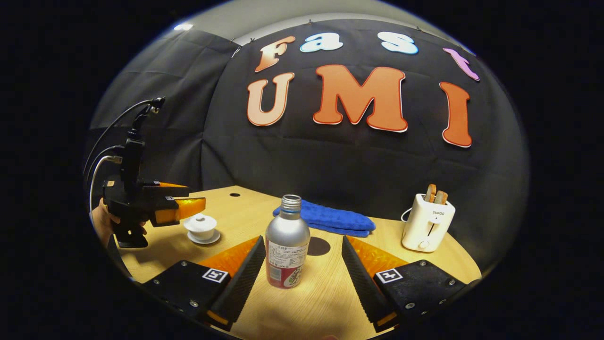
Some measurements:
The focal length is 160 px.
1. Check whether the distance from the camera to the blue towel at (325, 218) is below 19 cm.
No.
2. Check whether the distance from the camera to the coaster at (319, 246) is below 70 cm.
Yes.
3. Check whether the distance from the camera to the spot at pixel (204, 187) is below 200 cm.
Yes.
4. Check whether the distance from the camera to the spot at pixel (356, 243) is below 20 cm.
Yes.
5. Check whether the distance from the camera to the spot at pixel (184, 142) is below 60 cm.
No.
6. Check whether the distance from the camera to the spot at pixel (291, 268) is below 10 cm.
No.
